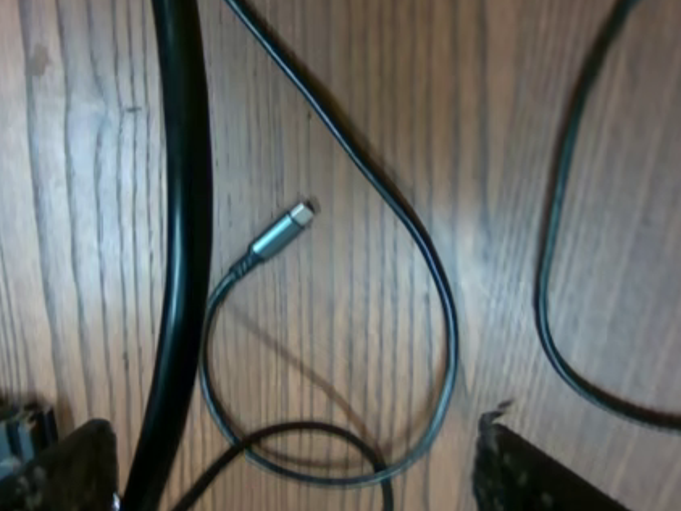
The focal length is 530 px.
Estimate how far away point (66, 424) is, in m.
0.28
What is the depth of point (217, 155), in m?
0.21
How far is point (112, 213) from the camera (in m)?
0.23
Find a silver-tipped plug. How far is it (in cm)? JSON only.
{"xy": [288, 228], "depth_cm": 21.4}
